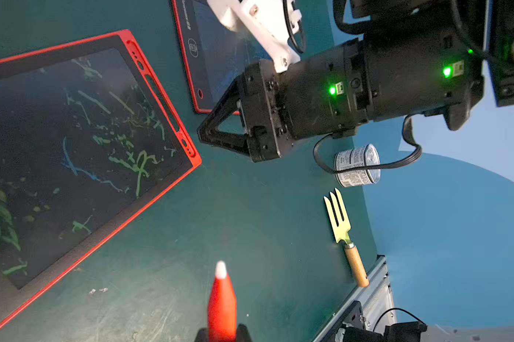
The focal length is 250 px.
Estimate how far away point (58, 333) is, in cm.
18.0
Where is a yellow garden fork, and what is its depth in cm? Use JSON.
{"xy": [337, 214], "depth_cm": 47.9}
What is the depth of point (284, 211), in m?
0.375
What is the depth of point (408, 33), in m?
0.136
